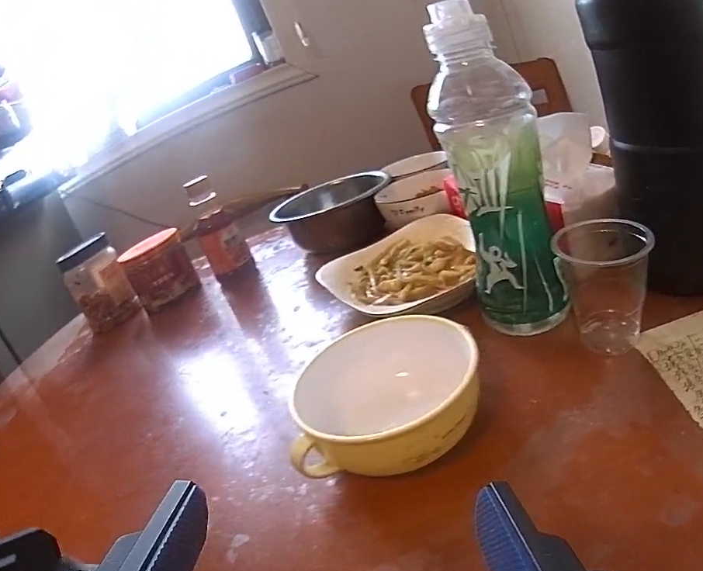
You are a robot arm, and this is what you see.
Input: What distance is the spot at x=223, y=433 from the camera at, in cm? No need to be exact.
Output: 35
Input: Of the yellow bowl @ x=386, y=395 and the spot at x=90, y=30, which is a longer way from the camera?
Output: spot at x=90, y=30
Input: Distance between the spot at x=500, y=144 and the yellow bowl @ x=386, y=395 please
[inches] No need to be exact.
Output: 7
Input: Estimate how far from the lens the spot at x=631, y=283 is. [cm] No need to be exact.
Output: 25
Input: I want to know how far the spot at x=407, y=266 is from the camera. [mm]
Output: 474
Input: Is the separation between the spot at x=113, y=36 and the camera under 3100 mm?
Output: Yes
